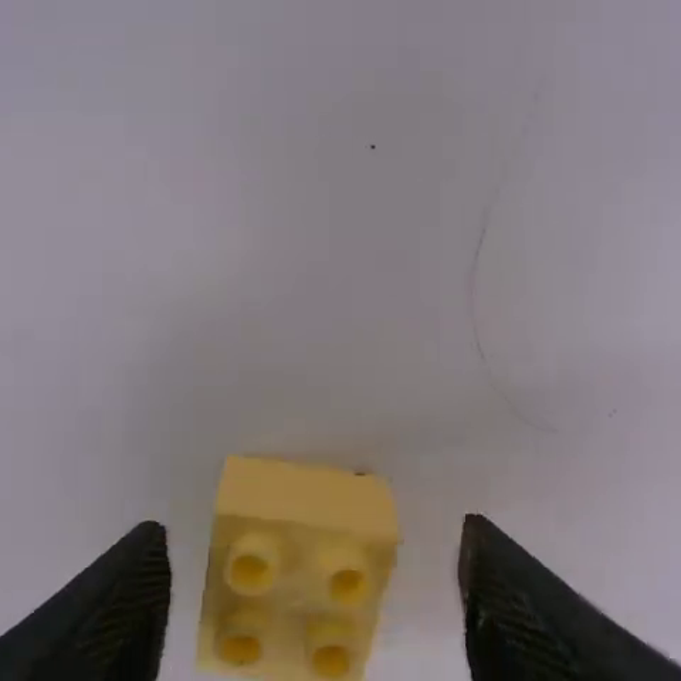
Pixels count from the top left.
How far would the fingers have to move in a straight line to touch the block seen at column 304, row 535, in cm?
1.1 centimeters
